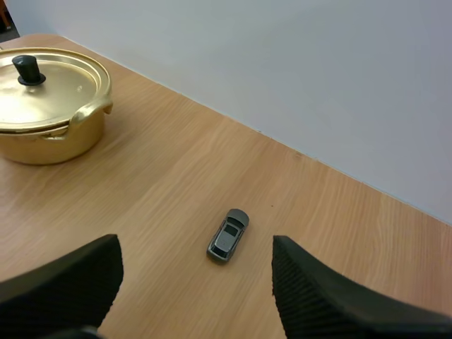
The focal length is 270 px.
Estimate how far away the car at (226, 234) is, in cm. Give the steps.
Actual size ≈ 2.4 cm
Endpoints: (218, 230), (238, 240)
Size in the image = √((238 - 218)² + (240 - 230)²) = 22 px
Distance from the camera = focal length · actual size / size in the image = 270 · 2.4 / 22 = 29.5 cm
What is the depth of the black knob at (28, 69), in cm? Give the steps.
Actual size ≈ 2.0 cm
Endpoints: (20, 74), (37, 65)
Size in the image = √((37 - 20)² + (74 - 65)²) = 19 px
Distance from the camera = focal length · actual size / size in the image = 270 · 2.0 / 19 = 28.4 cm
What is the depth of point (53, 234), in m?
0.28
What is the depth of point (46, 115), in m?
0.28
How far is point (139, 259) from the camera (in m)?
0.28
